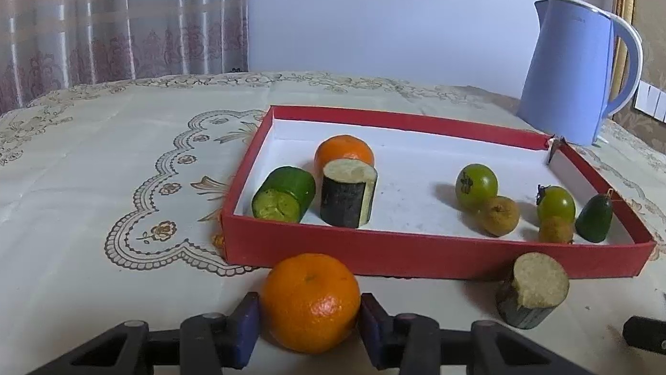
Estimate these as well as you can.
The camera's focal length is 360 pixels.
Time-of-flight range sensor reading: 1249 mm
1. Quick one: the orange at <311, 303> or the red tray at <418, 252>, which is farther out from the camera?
the red tray
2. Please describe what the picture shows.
The picture shows a gripper around an orange citrus fruit on a patterned tablecloth, in front of a shallow red-edged box holding assorted produce, with a blue pitcher in the background.
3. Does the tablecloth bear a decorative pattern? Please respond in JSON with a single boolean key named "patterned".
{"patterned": true}
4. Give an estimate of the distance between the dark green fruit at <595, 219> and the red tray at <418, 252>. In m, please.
roughly 0.179 metres
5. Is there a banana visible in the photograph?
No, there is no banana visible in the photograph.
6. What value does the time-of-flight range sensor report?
It reports 1249 mm.
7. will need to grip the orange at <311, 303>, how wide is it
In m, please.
roughly 0.039 metres
